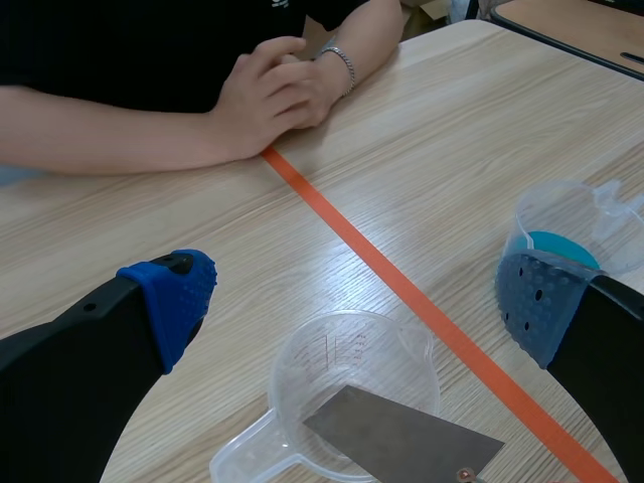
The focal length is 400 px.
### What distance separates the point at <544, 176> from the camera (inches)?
That's 17.8 in.

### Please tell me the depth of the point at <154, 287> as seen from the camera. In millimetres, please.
About 87 mm from the camera.

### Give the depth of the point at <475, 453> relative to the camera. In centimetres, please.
Somewhere near 26.9 cm.

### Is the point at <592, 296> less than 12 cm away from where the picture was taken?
Yep

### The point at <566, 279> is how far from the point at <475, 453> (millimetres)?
Close to 233 mm.

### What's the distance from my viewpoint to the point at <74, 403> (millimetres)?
The depth is 68 mm.

